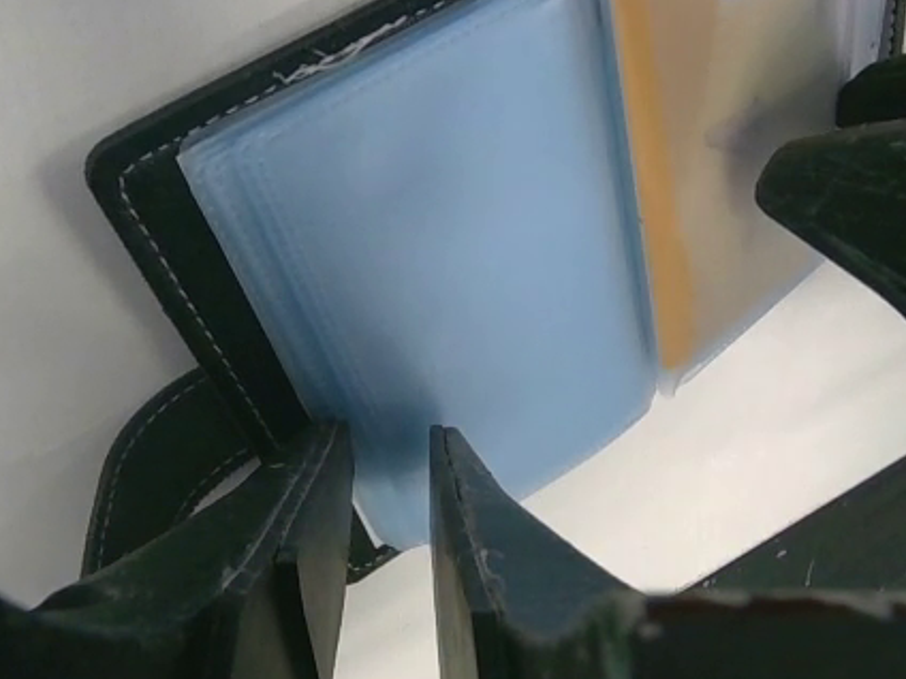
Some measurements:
**What's the camera's distance to the card holder at <398, 229>? A rough figure will do.**
133 mm

